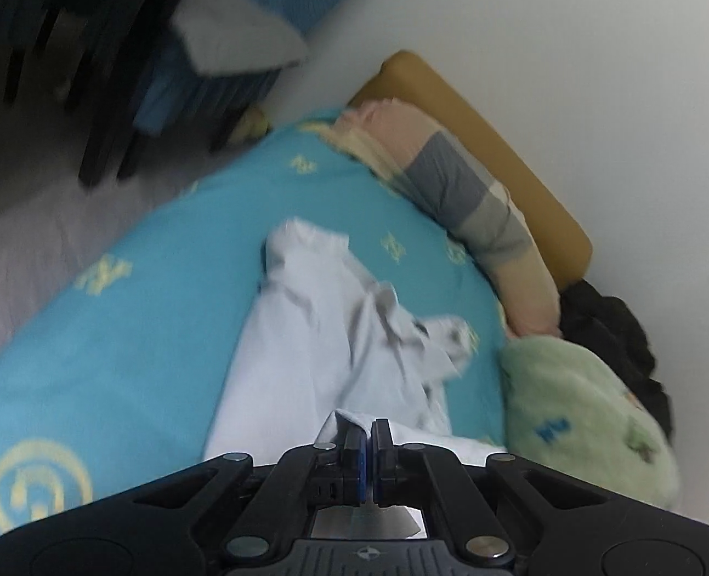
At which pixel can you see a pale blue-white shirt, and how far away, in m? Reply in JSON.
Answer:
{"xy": [333, 343], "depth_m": 0.401}

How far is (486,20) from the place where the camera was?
94.1cm

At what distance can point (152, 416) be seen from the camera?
0.281m

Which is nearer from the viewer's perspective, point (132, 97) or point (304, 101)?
point (132, 97)

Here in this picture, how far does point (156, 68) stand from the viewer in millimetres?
667

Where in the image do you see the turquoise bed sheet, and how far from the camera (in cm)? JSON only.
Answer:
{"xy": [108, 343], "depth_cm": 29.4}

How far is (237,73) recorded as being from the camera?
0.736 metres

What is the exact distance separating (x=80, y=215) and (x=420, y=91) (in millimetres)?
871

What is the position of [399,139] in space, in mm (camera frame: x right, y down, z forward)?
(86, -293, 765)

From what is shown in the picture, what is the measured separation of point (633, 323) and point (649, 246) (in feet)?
0.977

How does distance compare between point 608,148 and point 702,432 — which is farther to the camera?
point 608,148

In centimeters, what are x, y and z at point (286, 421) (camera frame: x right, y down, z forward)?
(-5.7, 11.0, 32.5)

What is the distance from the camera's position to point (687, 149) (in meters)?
0.896

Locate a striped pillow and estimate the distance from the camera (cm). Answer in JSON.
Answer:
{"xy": [464, 189], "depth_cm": 80.6}

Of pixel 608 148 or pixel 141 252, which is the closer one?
pixel 141 252

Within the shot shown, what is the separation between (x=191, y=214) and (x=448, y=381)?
1.338 feet

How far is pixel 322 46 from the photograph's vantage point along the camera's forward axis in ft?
3.664

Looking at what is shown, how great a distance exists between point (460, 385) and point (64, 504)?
52.6cm

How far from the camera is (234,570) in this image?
5.0cm

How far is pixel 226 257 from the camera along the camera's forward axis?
1.409 feet
